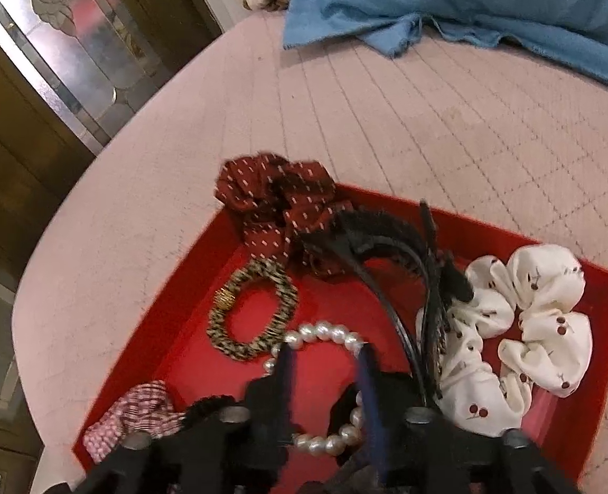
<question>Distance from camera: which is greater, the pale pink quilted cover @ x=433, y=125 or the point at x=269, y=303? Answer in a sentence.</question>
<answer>The pale pink quilted cover @ x=433, y=125 sits farther back.</answer>
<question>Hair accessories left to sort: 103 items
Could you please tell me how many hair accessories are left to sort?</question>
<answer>103 items</answer>
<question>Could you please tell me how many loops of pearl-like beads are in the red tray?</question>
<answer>There is one loop of pearl-like beads in the tray.</answer>
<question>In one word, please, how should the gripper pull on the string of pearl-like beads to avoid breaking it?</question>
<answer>Gently</answer>
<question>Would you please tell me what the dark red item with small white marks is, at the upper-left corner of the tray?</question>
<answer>It is a fabric scrunchie.</answer>
